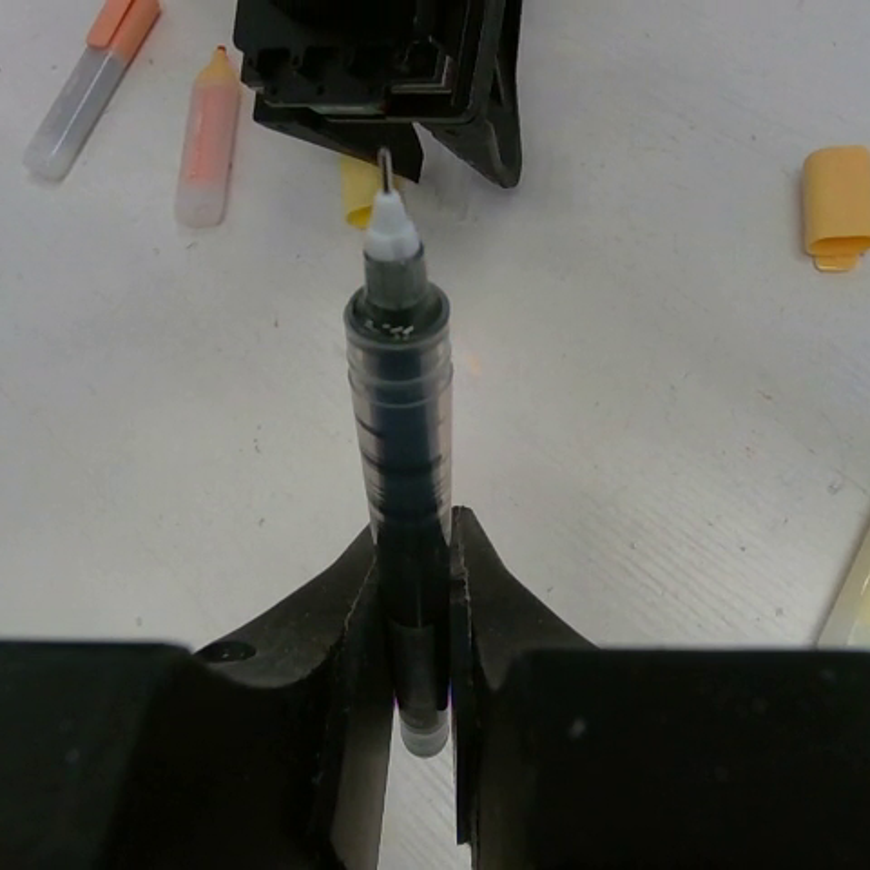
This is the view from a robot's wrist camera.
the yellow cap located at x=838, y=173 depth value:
10.3 in.
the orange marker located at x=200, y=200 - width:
0.9 in.
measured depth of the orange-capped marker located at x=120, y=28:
14.8 in.
